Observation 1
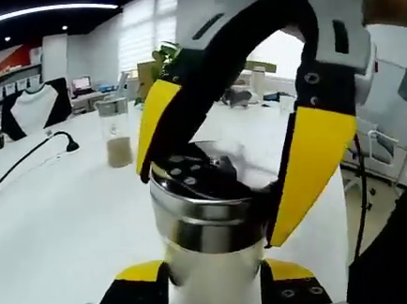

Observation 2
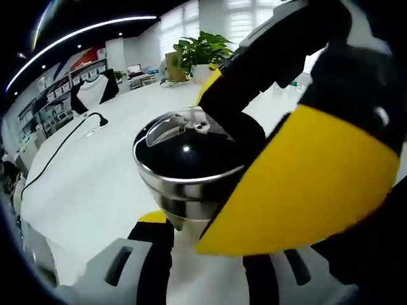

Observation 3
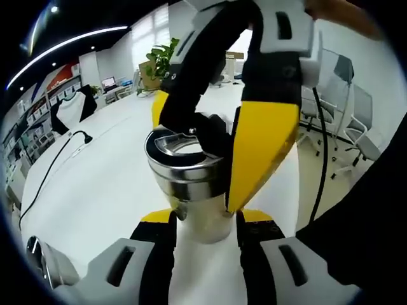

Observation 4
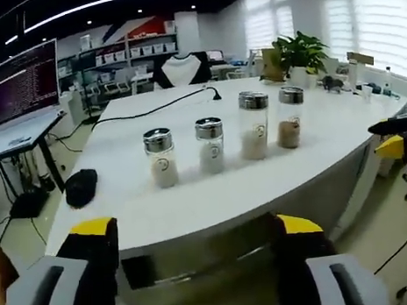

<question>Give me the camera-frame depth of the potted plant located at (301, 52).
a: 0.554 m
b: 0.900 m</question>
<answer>b: 0.900 m</answer>
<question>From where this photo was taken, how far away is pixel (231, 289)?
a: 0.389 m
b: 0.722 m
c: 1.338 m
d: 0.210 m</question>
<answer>b: 0.722 m</answer>
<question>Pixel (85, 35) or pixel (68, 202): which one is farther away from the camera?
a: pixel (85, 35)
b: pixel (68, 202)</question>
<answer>a: pixel (85, 35)</answer>
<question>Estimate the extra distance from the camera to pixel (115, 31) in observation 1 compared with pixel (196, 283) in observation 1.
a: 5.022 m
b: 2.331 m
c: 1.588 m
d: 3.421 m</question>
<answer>d: 3.421 m</answer>
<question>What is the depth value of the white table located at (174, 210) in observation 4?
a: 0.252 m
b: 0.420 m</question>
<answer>a: 0.252 m</answer>
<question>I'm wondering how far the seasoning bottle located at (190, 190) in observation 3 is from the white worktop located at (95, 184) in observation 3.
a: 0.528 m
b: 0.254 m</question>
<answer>b: 0.254 m</answer>
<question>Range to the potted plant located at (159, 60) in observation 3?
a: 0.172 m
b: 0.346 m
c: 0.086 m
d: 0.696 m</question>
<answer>d: 0.696 m</answer>
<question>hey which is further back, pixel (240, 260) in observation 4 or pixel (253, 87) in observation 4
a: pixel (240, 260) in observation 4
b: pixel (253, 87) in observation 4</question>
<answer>b: pixel (253, 87) in observation 4</answer>
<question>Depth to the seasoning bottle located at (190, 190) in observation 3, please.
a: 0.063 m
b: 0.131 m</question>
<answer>a: 0.063 m</answer>
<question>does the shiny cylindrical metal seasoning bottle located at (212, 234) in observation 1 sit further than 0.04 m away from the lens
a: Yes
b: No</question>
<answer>a: Yes</answer>
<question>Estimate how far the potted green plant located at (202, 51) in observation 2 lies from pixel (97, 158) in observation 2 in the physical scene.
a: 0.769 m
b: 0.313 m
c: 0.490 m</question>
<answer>a: 0.769 m</answer>
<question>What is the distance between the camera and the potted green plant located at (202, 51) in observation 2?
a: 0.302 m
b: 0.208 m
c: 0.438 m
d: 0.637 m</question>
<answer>d: 0.637 m</answer>
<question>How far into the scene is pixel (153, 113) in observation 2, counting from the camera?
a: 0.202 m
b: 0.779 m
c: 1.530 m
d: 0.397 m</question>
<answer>d: 0.397 m</answer>
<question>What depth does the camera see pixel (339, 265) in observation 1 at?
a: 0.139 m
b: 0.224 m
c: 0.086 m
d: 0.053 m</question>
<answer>a: 0.139 m</answer>
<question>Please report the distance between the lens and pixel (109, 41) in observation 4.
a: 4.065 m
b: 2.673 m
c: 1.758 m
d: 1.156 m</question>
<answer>a: 4.065 m</answer>
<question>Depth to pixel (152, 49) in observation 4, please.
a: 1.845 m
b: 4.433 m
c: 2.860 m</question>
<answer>b: 4.433 m</answer>
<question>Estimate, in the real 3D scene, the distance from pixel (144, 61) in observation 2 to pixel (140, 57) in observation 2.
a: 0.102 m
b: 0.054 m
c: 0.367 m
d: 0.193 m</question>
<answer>c: 0.367 m</answer>
